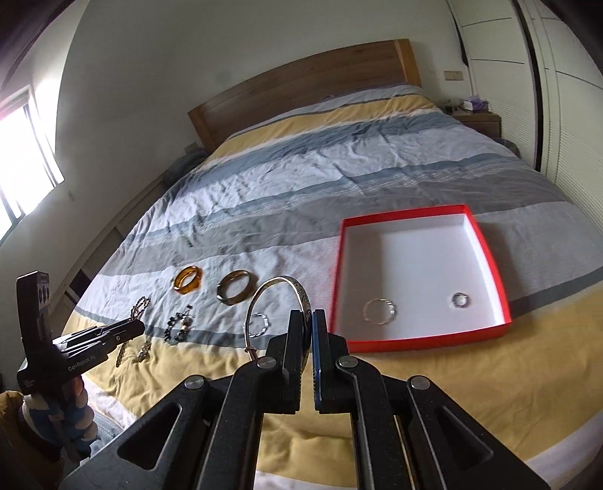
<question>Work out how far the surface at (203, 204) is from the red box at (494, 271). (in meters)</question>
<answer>0.894</answer>
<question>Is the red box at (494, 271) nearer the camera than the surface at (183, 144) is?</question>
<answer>Yes</answer>
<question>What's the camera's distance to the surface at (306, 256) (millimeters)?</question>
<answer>395</answer>
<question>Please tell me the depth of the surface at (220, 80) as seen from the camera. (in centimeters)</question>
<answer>138.0</answer>
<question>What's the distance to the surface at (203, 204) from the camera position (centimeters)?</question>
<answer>81.7</answer>
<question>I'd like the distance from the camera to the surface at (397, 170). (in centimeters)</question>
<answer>52.5</answer>
